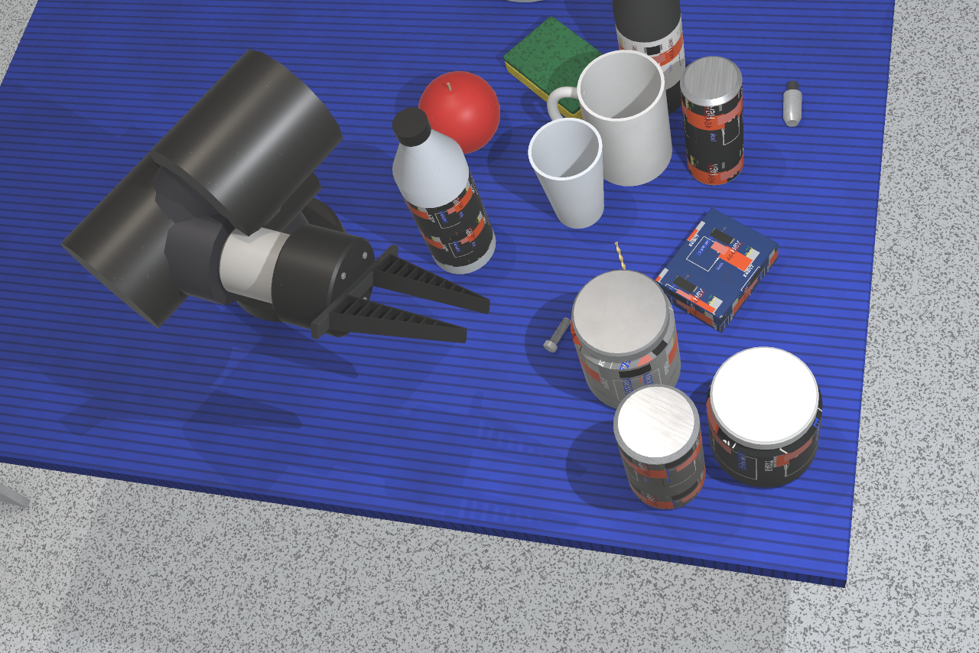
From the camera's point of view, how much farther is the spot at pixel <411, 648> than the box at pixel <717, 269>? Round it.
27 in.
Tell me the distance from the camera to the mug at pixel <621, 96>. Round it.
46 in.
Of the two, the plug at pixel <792, 104> and the spot at pixel <320, 261>, which one is farther back?
The plug at pixel <792, 104>.
